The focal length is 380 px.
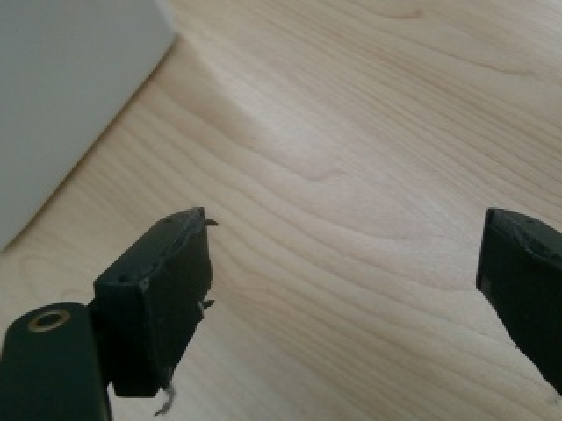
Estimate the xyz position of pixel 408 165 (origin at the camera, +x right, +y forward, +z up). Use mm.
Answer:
(62, 180, 22)

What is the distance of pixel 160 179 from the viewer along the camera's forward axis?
19.8 centimetres

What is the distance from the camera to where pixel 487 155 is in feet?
0.57

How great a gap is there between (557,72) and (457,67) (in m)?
0.05

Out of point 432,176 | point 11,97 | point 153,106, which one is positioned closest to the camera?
point 11,97

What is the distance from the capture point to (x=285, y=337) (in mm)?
173

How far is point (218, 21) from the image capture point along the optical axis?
21.2cm

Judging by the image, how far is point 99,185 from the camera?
0.665ft

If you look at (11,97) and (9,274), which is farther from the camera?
(9,274)

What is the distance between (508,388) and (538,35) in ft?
0.56

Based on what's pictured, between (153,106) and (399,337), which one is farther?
(153,106)

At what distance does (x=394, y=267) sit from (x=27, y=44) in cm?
17.1

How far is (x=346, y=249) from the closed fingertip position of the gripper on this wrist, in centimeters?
6.7

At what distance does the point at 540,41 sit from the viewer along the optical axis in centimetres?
18.2

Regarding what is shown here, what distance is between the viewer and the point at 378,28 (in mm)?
197

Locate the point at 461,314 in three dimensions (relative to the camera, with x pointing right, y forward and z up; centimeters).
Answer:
(8.0, 16.3, -4.6)

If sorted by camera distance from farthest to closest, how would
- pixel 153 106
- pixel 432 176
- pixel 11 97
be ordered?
1. pixel 153 106
2. pixel 432 176
3. pixel 11 97

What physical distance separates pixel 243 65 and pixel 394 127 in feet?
0.28

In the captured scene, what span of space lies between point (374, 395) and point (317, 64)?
6.39 inches

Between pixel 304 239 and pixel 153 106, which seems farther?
pixel 153 106

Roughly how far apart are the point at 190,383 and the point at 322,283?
0.07 metres

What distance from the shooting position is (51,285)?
0.643 feet

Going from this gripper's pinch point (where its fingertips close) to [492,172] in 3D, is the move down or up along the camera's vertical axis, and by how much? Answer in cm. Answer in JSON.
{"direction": "up", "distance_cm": 2.4}

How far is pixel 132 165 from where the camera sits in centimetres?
20.2

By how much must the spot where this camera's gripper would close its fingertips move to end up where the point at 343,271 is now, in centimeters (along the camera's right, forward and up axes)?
(1.0, 6.3, -2.2)

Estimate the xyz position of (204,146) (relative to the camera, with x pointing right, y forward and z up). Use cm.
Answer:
(-3.8, 19.8, 3.3)

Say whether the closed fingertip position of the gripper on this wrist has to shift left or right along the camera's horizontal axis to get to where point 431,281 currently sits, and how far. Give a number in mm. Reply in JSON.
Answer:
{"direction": "right", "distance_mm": 49}
